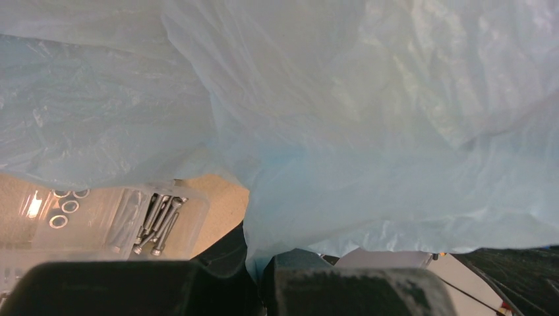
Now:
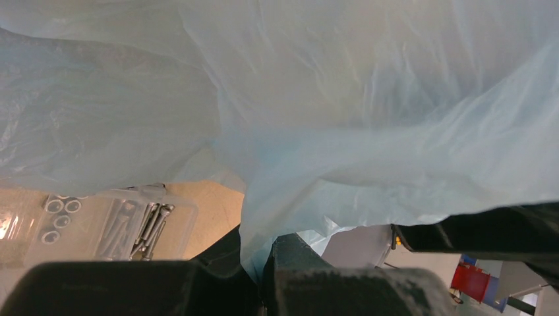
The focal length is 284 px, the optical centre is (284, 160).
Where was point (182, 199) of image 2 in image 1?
[193, 191]
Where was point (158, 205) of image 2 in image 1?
[169, 196]
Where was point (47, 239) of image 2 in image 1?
[55, 223]
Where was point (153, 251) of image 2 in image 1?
[165, 242]
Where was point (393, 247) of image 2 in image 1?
[435, 258]
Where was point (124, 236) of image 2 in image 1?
[134, 226]
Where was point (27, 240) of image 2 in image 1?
[35, 222]
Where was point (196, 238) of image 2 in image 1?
[212, 233]
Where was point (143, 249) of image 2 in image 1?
[154, 239]
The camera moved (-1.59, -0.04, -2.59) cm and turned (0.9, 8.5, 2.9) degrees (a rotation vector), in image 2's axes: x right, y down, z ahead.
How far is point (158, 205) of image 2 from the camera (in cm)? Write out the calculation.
Same point in image 1: (169, 196)
Lens distortion: small
Corrected for the turn = (169, 196) rotated by (-0.9, -8.5, -2.9) degrees = (118, 211)
Parallax in x = 118 - 158 = -40 px
Pixels from centre = 118 - 284 = -166 px
Depth = (focal length * move right - pixels from centre * move ahead) / parallax = (284 * (-1.59) - (-166) * (-2.59)) / (-40) = (-451.56 - 429.94) / (-40) = -881.5 / (-40) = 22.0 cm
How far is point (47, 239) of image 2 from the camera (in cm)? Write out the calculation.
Same point in image 1: (55, 223)
Lens distortion: small
Corrected for the turn = (55, 223) rotated by (-0.9, -8.5, -2.9) degrees = (-21, 252)
Parallax in x = -21 - 47 = -68 px
Pixels from centre = -21 - 284 = -305 px
Depth = (focal length * move right - pixels from centre * move ahead) / parallax = (284 * (-1.59) - (-305) * (-2.59)) / (-68) = (-451.56 - 789.95) / (-68) = -1241.51 / (-68) = 18.3 cm
